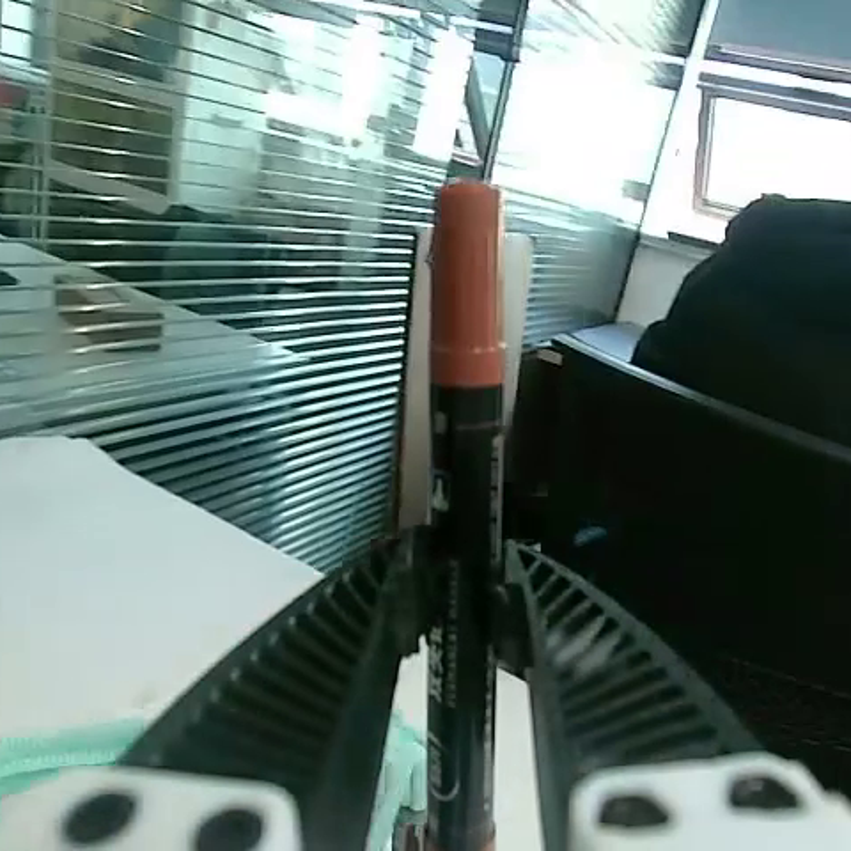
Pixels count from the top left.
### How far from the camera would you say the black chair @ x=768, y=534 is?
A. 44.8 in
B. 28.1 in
B

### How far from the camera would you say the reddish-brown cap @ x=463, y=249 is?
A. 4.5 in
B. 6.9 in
A

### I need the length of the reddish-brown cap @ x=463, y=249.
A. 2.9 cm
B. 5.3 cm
A

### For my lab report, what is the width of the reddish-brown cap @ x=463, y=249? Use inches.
0.4 in

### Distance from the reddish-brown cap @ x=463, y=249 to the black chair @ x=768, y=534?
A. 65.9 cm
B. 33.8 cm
A

